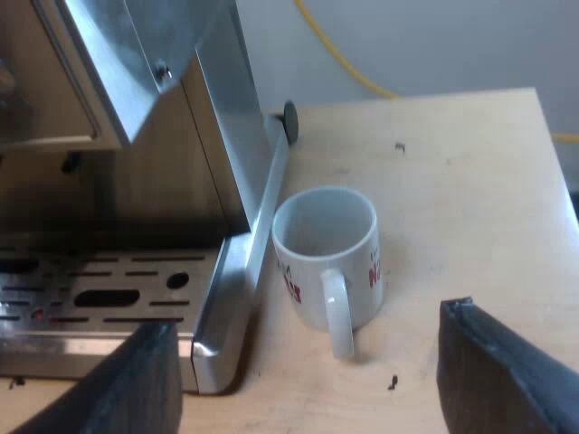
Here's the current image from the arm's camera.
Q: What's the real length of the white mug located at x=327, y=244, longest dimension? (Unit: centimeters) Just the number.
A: 13.5
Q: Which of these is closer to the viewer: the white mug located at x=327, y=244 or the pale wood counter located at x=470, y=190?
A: white mug
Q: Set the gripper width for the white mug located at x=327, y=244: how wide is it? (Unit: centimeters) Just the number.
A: 7.6
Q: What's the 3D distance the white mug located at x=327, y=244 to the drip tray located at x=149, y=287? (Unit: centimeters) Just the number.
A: 15.1
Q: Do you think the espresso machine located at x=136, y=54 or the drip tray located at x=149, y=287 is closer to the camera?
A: espresso machine
